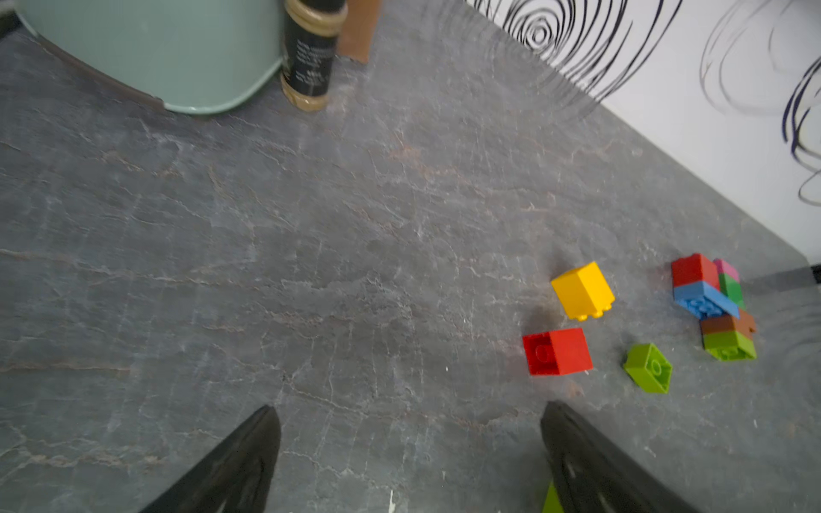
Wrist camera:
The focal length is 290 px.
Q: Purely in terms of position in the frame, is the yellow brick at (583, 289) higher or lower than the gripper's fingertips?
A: Higher.
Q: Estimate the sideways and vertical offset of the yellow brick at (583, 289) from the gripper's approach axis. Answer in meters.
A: Right: 0.16 m, down: 0.06 m.
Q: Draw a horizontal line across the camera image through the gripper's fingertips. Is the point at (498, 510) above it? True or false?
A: False.
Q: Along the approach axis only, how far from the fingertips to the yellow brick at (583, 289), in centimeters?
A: Around 16 cm.
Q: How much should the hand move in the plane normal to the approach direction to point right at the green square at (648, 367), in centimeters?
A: Right: 23 cm, down: 13 cm.
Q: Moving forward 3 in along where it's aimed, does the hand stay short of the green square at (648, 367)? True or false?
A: True.
